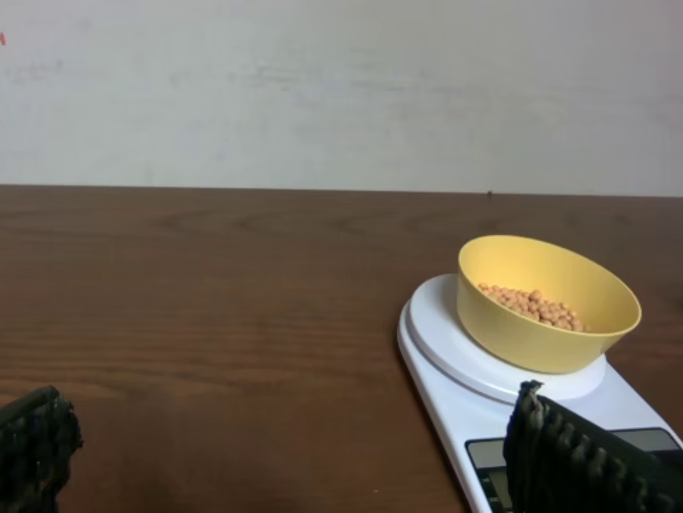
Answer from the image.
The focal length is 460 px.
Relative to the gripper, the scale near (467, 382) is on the right.
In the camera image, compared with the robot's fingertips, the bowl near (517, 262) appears higher.
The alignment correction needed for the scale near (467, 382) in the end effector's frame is 11 centimetres right and 13 centimetres down.
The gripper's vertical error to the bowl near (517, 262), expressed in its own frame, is 9 centimetres down.
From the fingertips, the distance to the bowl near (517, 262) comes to 32 centimetres.
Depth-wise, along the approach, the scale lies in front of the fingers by 16 centimetres.
